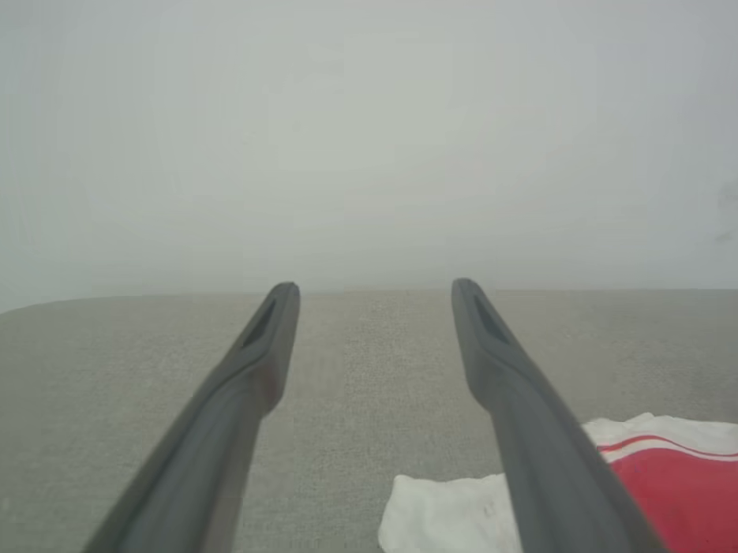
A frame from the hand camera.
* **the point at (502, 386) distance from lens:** 72 millimeters
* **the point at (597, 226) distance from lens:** 657 millimeters
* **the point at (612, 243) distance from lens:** 676 millimeters
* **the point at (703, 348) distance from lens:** 385 millimeters
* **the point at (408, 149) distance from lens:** 576 millimeters
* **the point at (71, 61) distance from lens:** 499 millimeters
